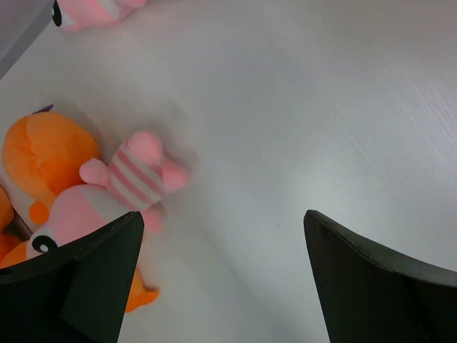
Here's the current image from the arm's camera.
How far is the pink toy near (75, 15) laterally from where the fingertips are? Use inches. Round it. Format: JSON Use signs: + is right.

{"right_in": -7}

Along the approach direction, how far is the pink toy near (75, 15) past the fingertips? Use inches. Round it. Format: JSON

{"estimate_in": 11}

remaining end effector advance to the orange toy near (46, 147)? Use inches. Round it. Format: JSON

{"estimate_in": 7}

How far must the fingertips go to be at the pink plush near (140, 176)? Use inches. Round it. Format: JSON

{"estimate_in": 9}

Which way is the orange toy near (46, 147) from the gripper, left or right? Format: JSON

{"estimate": "left"}

